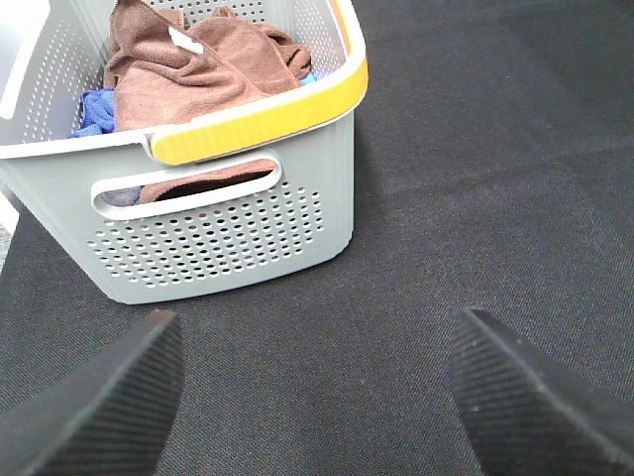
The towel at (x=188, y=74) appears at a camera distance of 0.483m.
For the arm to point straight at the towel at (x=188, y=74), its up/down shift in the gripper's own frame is 0.031m up.
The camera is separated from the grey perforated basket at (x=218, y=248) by 0.374m.
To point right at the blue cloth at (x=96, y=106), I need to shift 0.209m to the left and 0.001m up.
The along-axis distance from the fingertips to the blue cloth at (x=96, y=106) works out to 0.392m.
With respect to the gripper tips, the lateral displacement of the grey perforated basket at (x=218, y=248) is 0.071m to the left.
